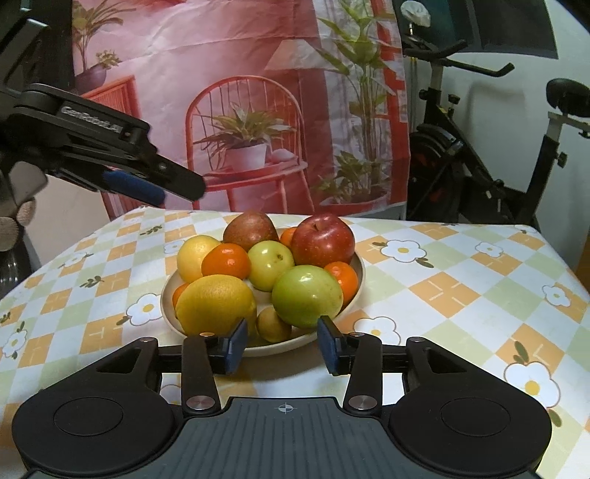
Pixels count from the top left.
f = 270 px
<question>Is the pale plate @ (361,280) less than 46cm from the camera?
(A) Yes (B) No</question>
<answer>A</answer>
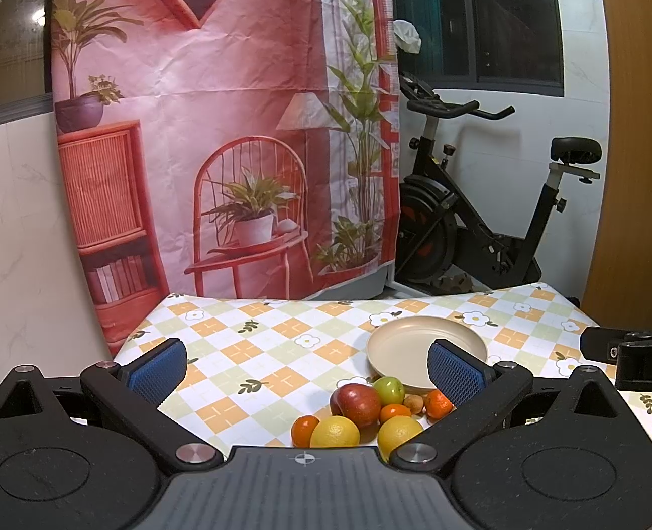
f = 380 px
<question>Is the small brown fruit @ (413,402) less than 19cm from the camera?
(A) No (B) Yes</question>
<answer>A</answer>
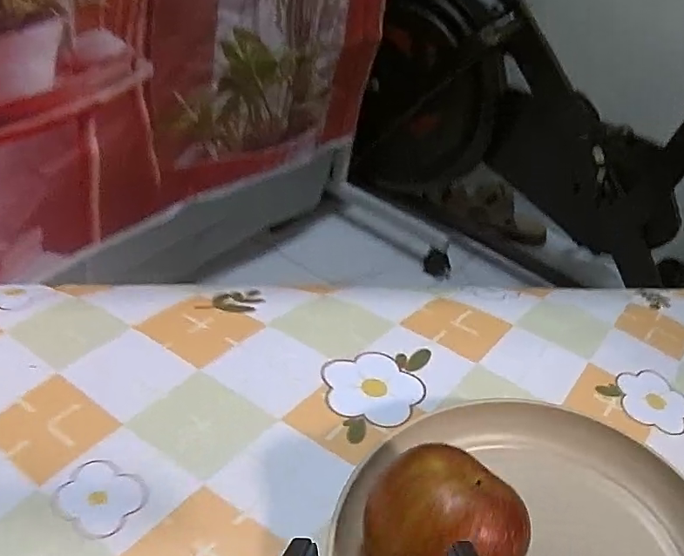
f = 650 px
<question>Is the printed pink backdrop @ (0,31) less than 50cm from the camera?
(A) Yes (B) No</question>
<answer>B</answer>
